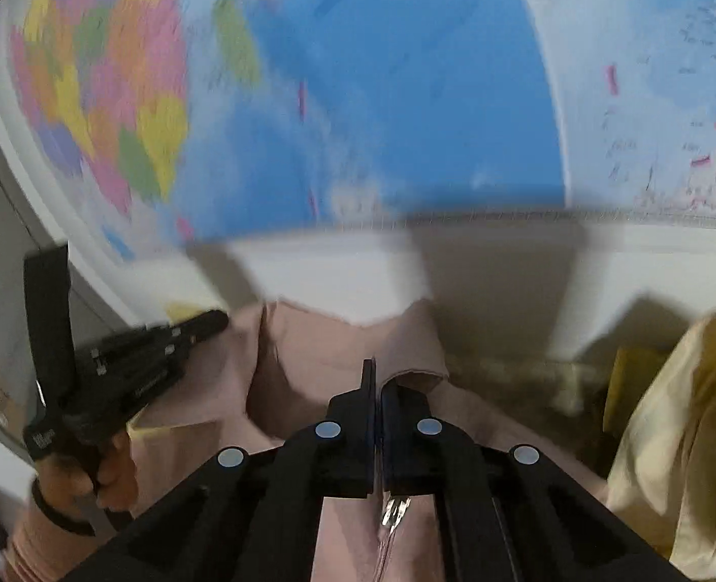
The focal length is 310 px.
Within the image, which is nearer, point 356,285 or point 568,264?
point 568,264

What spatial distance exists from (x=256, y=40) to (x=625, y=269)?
0.201 m

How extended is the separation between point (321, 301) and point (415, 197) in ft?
0.454

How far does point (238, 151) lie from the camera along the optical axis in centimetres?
16.3

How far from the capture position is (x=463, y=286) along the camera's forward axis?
0.560ft

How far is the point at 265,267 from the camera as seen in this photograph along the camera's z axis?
0.248 metres

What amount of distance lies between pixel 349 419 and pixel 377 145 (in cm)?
10.7

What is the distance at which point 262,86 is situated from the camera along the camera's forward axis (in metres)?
0.122

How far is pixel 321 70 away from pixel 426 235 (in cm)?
9.5

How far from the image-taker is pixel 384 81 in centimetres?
9.9

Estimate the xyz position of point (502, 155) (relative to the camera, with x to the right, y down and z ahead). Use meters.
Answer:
(0.053, -0.050, 0.099)

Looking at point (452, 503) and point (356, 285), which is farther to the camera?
point (356, 285)

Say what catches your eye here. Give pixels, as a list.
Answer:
- cream garment (692, 442)

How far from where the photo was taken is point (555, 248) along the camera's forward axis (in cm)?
12.3

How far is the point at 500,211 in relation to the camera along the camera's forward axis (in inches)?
4.82

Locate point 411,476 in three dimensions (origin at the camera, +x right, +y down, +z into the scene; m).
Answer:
(0.012, 0.045, 0.066)

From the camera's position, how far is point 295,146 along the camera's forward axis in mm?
143

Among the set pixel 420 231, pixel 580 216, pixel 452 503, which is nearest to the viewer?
pixel 452 503
